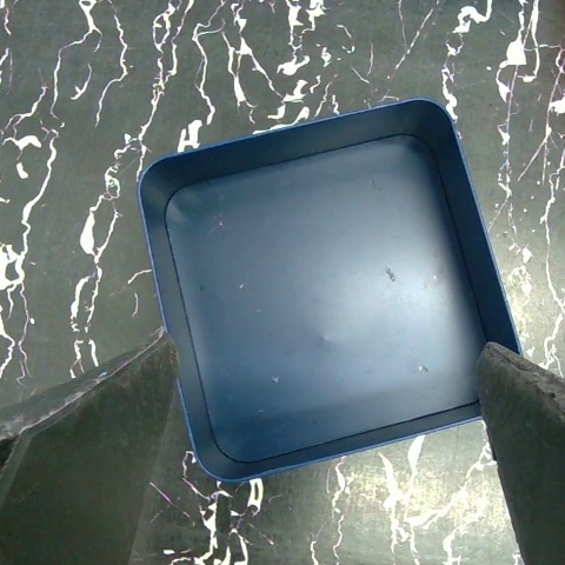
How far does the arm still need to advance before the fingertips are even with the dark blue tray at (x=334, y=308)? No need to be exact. 5 in
